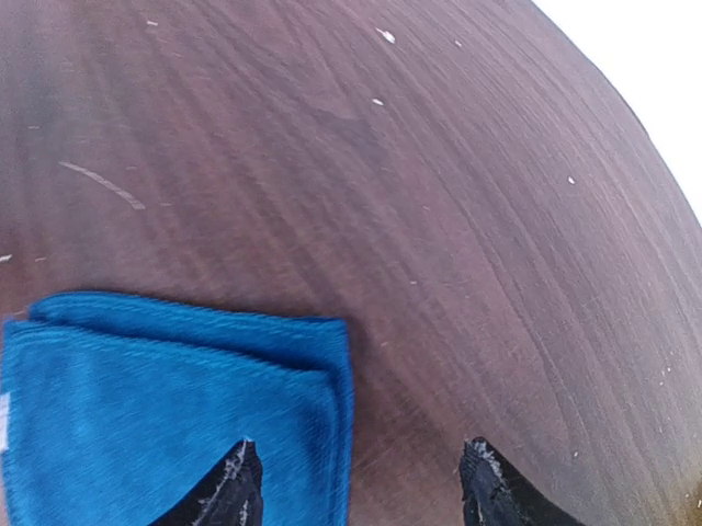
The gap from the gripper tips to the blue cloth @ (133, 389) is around 8.6 centimetres.
